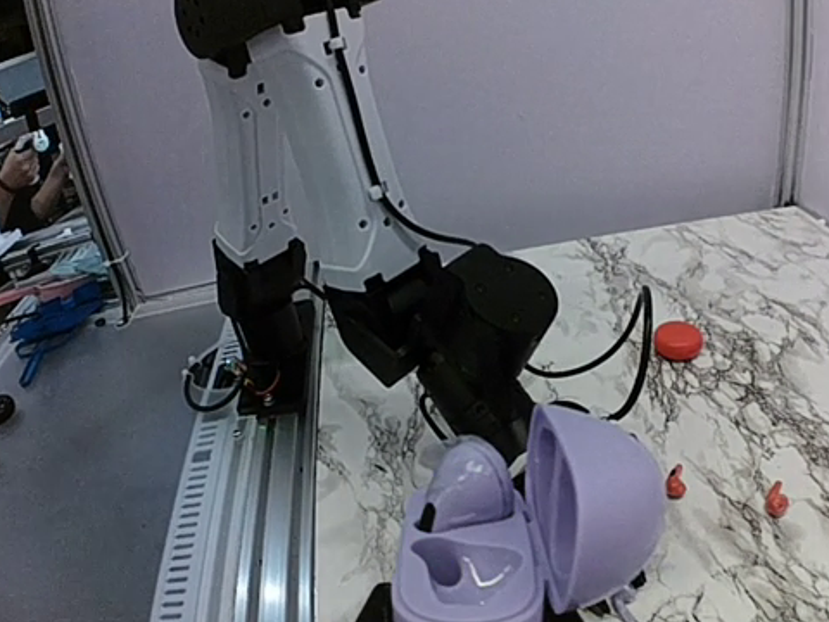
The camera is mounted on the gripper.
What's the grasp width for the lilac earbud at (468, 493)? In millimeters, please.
13 mm
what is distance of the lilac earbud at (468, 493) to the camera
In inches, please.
3.6 in
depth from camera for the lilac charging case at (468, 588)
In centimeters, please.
7.6 cm
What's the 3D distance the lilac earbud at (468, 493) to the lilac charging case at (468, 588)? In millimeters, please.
17 mm
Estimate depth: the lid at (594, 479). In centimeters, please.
7.9 cm
